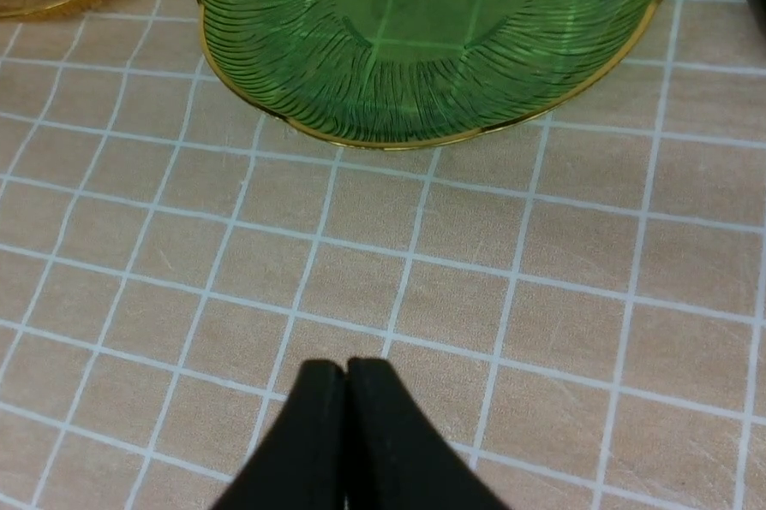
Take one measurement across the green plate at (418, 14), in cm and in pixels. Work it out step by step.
Physical size ~ 22.2 cm
Edges: (201, 21), (649, 21)
Size in pixels = 649 - 201 = 448 px
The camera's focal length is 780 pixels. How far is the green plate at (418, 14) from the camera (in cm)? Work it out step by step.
Depth = focal length * physical size / size in pixels = 780 * 22.2 / 448 = 38.7 cm
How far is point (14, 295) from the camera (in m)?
0.419
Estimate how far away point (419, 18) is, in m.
0.417
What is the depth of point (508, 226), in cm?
35.4
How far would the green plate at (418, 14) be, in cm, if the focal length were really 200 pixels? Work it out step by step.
Depth = focal length * physical size / size in pixels = 200 * 22.2 / 448 = 9.9 cm
